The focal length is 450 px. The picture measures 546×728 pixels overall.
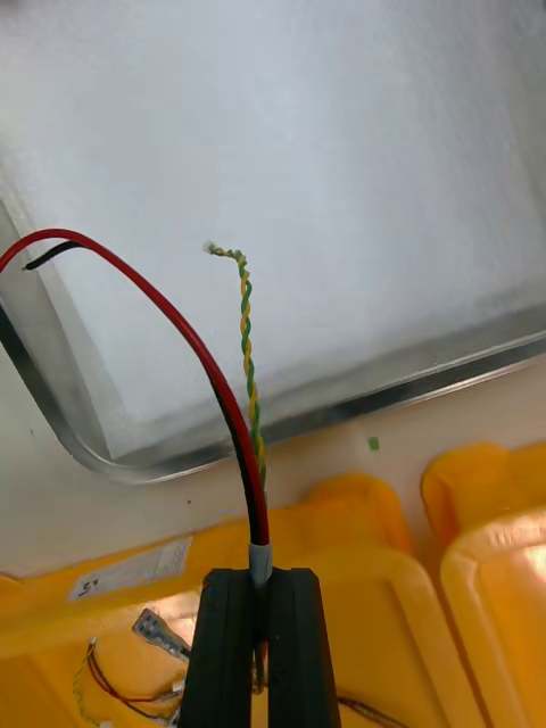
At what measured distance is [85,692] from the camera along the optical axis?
1.039ft

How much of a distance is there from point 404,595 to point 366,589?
9.0cm

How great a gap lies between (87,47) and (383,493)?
0.247m

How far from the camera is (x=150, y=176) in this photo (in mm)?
200

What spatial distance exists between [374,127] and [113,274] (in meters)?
0.134

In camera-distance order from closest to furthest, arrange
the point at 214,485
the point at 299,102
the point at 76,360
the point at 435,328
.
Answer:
the point at 299,102 < the point at 435,328 < the point at 76,360 < the point at 214,485

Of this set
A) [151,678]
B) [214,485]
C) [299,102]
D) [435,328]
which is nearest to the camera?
[299,102]

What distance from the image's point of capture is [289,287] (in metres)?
0.207

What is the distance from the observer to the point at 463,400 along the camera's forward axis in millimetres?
219

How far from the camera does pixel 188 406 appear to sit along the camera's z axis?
0.232 m

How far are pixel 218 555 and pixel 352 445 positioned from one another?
0.086 metres

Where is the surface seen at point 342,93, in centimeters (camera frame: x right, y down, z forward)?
(3.2, -10.9, 18.0)

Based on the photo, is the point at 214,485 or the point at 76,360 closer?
the point at 76,360

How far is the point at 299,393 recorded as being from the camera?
0.738 ft

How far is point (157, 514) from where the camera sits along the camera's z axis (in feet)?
0.866

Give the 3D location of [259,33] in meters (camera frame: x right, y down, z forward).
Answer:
(-0.001, -0.132, 0.178)

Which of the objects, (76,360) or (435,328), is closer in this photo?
(435,328)

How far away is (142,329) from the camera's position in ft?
0.729

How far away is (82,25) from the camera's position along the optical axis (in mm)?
185

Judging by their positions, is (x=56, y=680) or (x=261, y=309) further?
(x=56, y=680)

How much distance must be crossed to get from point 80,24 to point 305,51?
0.095 m

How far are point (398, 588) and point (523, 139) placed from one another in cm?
18.8

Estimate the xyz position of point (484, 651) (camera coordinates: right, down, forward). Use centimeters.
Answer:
(9.1, 11.8, 18.3)
